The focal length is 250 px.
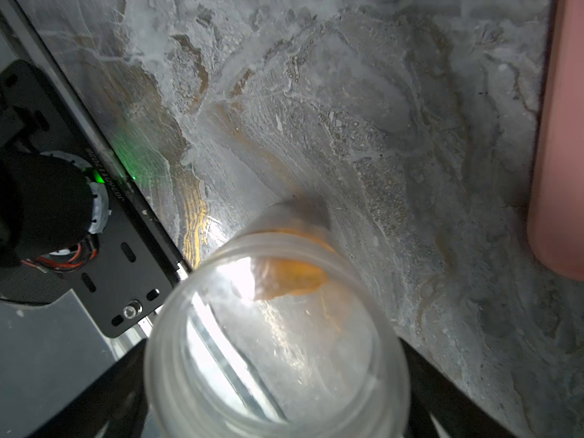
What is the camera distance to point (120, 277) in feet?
0.569

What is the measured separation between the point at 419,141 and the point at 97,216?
231 mm

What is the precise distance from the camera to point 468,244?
0.616 ft

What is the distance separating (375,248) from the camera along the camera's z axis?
0.187 meters

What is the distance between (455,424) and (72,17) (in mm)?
301

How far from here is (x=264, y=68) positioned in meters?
0.174

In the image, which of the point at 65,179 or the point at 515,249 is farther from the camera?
the point at 515,249

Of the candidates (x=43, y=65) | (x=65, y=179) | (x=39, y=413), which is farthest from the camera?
(x=39, y=413)

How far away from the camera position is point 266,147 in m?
0.179

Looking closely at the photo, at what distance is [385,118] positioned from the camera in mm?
178

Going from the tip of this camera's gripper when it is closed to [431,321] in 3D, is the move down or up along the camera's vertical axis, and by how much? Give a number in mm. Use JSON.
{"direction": "down", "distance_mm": 22}

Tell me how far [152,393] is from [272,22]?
0.208 meters

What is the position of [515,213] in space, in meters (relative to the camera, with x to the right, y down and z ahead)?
(0.157, -0.004, 0.186)

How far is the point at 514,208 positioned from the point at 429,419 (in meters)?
0.164

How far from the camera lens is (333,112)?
6.98 inches

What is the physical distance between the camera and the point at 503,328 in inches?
7.64

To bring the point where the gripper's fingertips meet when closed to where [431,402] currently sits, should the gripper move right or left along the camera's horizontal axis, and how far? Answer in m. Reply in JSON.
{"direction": "right", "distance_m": 0.051}

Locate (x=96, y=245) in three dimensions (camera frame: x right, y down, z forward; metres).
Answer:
(-0.143, 0.018, 0.169)

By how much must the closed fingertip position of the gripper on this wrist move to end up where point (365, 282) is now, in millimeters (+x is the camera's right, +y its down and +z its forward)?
(61, -5, 93)

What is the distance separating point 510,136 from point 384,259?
0.116 m

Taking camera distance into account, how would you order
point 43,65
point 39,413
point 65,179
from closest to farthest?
point 65,179
point 43,65
point 39,413

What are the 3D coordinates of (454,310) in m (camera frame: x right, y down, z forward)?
(0.120, 0.063, 0.192)

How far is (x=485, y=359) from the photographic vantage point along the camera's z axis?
0.644 ft

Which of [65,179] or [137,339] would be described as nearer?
[65,179]

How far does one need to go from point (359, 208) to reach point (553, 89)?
0.143 metres

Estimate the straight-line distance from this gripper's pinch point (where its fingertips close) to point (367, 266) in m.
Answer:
0.113
